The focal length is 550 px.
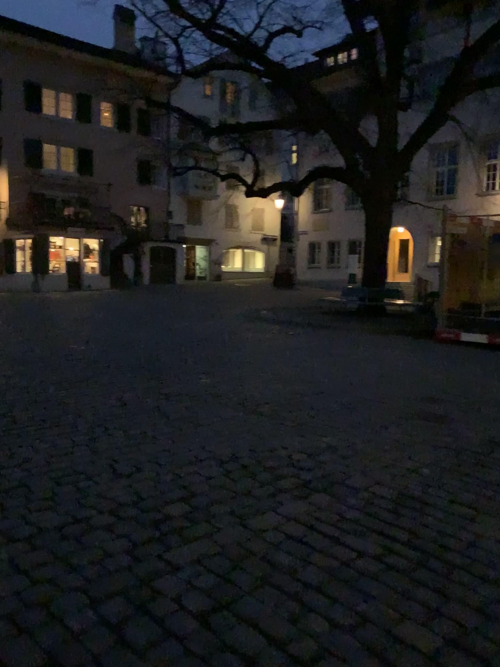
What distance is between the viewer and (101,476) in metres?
3.41

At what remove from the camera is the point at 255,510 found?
3.03 meters

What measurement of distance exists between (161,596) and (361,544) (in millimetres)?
1014

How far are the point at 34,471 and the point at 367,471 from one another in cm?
213

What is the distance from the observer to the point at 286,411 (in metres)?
4.96

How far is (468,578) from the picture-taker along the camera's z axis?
8.01 ft

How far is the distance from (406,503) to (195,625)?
5.15 feet

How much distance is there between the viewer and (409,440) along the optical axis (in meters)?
4.29

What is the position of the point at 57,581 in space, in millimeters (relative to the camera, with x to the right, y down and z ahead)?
(-808, 1074, 2326)

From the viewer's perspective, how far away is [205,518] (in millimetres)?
2918

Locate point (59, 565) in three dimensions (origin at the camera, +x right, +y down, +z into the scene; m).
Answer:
(-0.84, 1.06, 2.44)

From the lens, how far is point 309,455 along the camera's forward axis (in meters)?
3.89

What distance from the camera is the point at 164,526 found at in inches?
111

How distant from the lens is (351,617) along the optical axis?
2.13m

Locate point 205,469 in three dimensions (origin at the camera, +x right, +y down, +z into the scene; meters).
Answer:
(-0.28, 0.93, 3.61)
